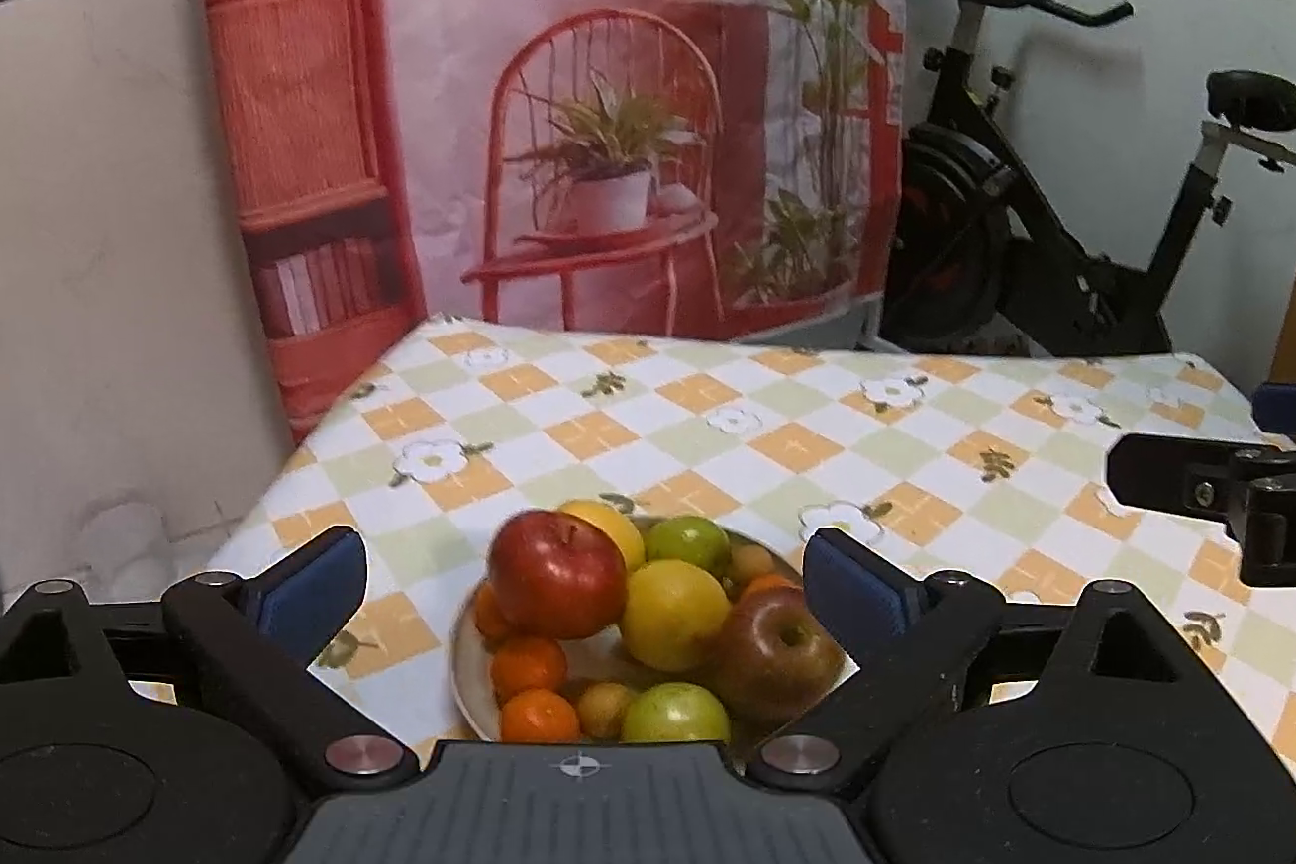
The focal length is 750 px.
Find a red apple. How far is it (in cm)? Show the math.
Location: (559, 580)
Edges: (488, 572), (626, 578)
Apparent size = √((626 - 488)² + (578 - 572)²) = 138 px
Real size ≈ 6.4 cm
Distance = focal length · real size / apparent size = 750 · 6.4 / 138 = 34.8 cm
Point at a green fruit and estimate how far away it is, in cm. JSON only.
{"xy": [675, 709], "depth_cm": 28.6}
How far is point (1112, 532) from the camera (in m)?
0.413
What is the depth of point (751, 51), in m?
1.128
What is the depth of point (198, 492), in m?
1.191
